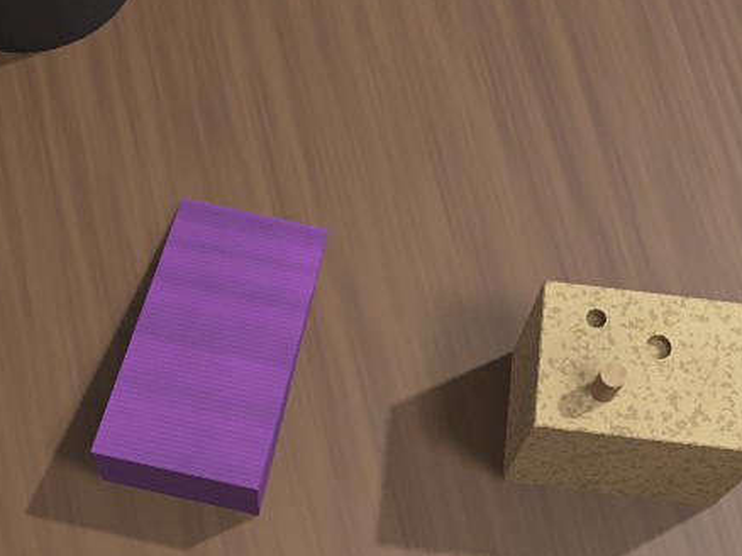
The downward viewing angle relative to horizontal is 68 deg.
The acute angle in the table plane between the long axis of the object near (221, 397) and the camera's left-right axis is 78 deg.
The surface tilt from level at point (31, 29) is 88 deg.
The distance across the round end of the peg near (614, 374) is 0.7 cm.
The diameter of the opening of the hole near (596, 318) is 0.6 cm.
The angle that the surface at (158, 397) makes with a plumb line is 71 deg.
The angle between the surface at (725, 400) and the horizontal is 0 deg.
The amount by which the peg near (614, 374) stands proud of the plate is 1.4 cm.
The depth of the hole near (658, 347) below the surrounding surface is 0.4 cm.
